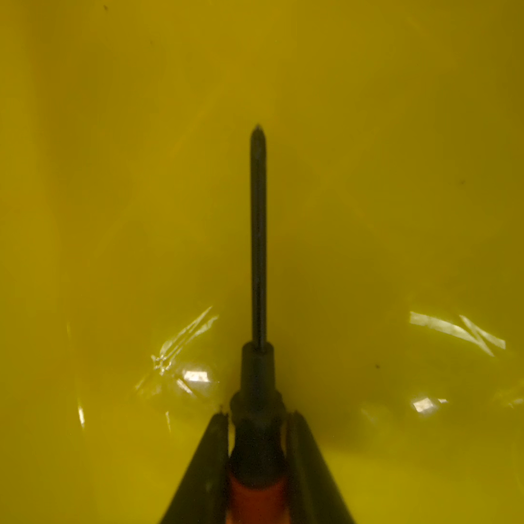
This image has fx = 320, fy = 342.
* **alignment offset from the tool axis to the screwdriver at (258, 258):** 0.1 centimetres to the right and 4.8 centimetres up
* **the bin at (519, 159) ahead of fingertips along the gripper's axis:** 1.0 centimetres
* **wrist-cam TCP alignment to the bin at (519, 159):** 5.9 centimetres to the right and 7.2 centimetres up
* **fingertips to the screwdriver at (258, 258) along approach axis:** 1.1 centimetres
